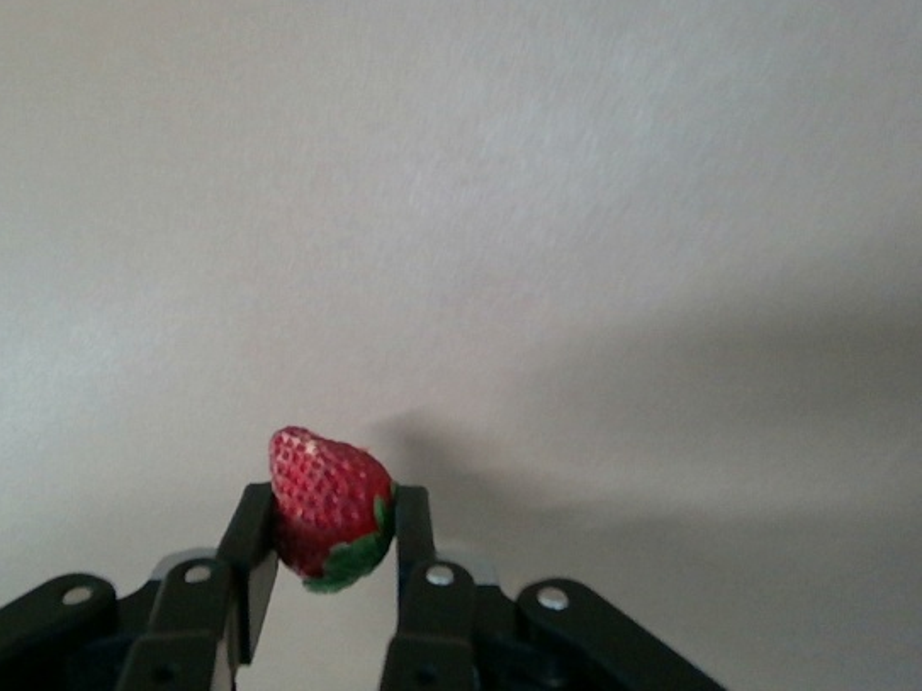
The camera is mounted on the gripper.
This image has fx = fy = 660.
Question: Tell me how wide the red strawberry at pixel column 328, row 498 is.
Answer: 2.7cm.

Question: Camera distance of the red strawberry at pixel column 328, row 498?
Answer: 14.4cm.

